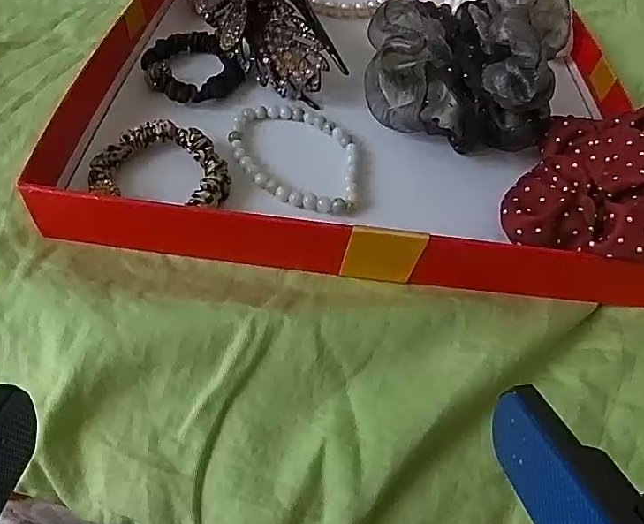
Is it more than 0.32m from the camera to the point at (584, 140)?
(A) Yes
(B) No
B
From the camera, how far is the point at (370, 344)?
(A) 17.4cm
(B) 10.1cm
A
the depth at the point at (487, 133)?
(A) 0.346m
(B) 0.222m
B
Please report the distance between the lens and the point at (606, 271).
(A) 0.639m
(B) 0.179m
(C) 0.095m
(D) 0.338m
B
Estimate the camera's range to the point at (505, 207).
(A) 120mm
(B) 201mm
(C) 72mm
B
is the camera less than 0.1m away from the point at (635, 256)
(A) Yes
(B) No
B
